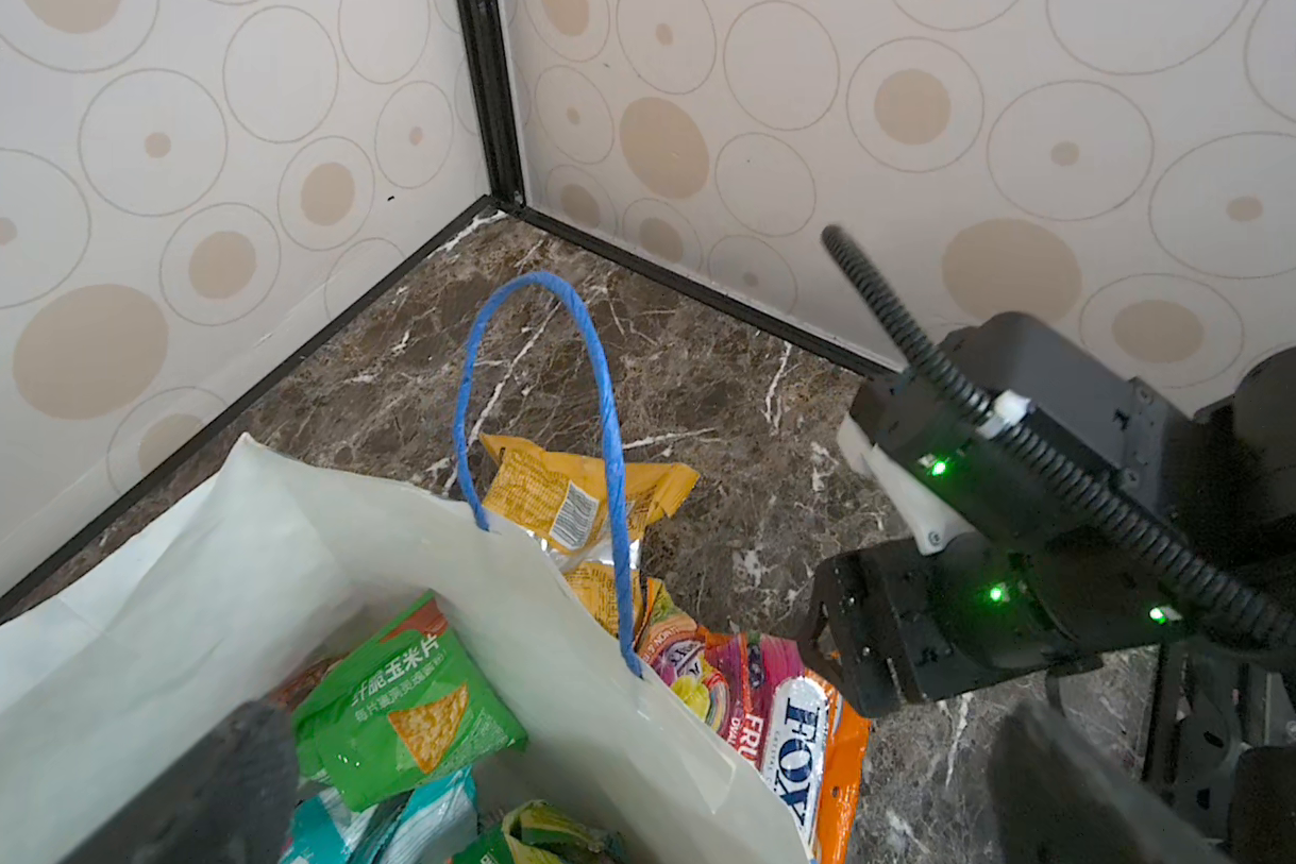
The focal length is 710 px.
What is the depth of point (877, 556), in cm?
33.5
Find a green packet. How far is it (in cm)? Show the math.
Pixel: (400, 718)
Edge pixels: (349, 656), (430, 777)
Span in the image = √((430 − 349)² + (777 − 656)²) = 146 px
True span ≈ 7.0 cm
Distance = focal length × true span / span in the image = 710 × 7.0 / 146 = 34.0 cm
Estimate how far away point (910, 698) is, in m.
0.317
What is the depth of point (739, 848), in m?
0.237
